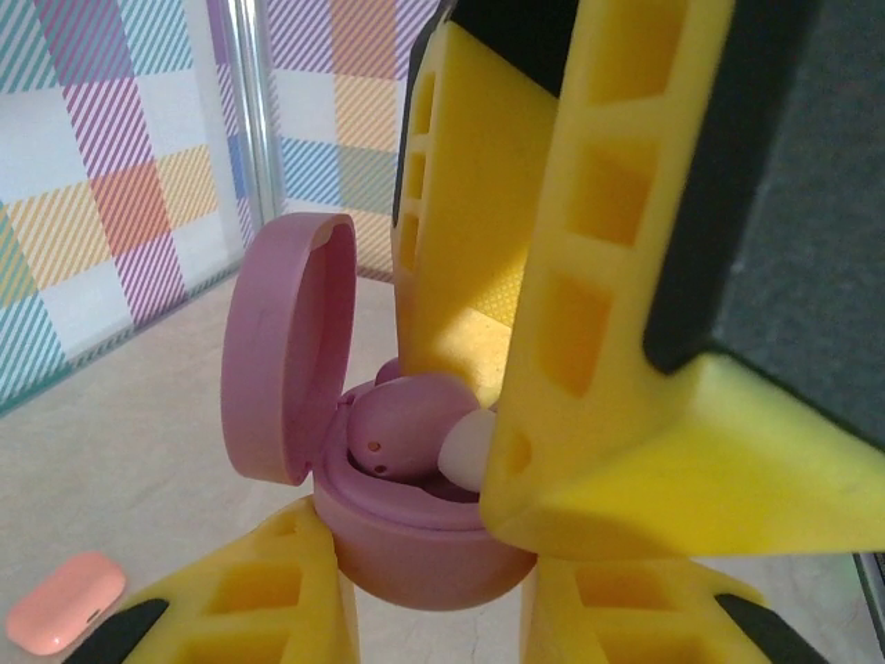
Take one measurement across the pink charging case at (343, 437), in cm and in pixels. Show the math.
Actual size ~ 5.5 cm
Endpoints: (245, 255), (437, 609)
Apparent size = sqrt((437 - 245)**2 + (609 - 255)**2) = 403 px
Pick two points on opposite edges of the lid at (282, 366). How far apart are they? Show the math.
Actual size ~ 3.8 cm
Endpoints: (265, 478), (307, 215)
Apparent size = sqrt((307 - 265)**2 + (478 - 215)**2) = 266 px
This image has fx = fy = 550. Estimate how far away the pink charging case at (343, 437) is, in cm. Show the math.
Distance from the camera = focal length * actual size / apparent size = 550 * 5.5 / 403 = 7.5 cm
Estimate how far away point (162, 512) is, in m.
0.411
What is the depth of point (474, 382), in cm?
9.7
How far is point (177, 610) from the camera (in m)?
0.059
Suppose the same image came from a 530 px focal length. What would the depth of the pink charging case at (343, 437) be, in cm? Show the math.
Distance from the camera = focal length * actual size / apparent size = 530 * 5.5 / 403 = 7.2 cm
